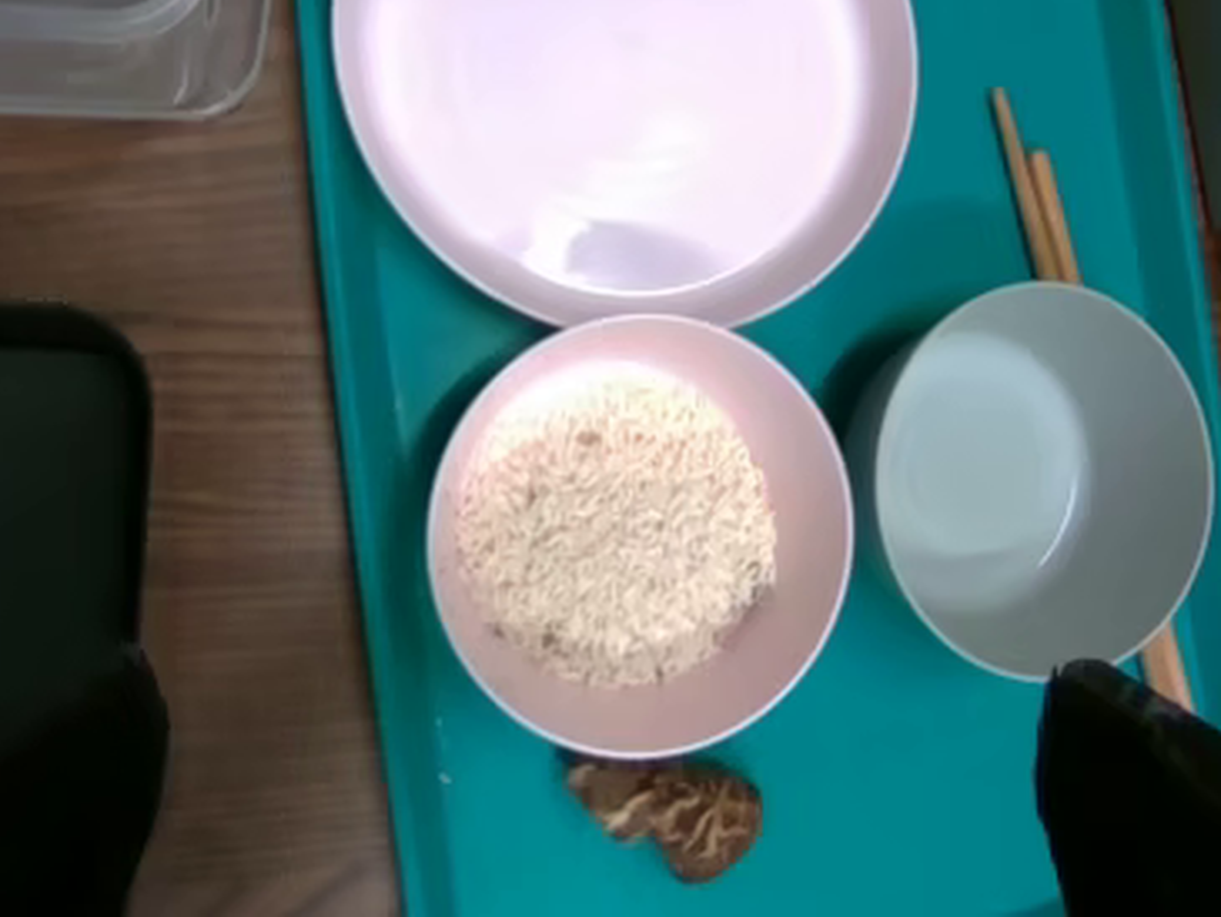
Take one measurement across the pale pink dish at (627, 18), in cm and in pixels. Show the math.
Physical size ≈ 18.7 cm
Edge pixels: (332, 36), (911, 36)
Size in pixels = 911 - 332 = 579 px
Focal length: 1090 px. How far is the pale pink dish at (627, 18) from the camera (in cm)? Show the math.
Depth = focal length × physical size / size in pixels = 1090 × 18.7 / 579 = 35.2 cm
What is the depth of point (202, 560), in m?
0.315
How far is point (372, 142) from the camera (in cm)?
32.1
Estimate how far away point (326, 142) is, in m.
0.322
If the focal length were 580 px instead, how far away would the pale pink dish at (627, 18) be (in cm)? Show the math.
Depth = focal length × physical size / size in pixels = 580 × 18.7 / 579 = 18.7 cm
